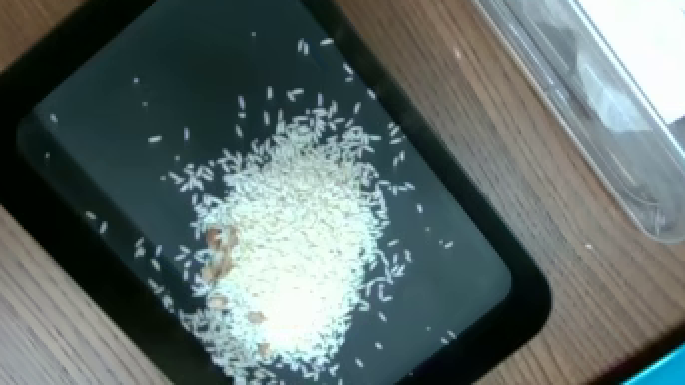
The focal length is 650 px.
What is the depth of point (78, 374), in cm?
37.5
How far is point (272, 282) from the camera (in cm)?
37.2
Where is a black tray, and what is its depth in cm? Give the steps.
Pixel: (146, 68)
Opposite edges: (122, 328), (399, 91)
Apparent size = √((399 - 122)² + (328 - 91)²) = 365 px
Physical size ≈ 20.6 cm
Depth = focal length · physical size / apparent size = 650 · 20.6 / 365 = 36.7 cm
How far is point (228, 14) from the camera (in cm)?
34.1
